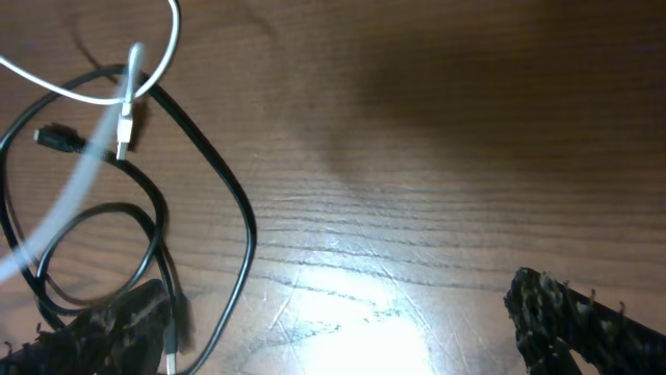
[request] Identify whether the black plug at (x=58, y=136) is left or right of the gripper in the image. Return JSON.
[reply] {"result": "left"}
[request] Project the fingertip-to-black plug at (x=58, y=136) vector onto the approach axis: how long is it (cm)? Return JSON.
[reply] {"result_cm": 12.4}
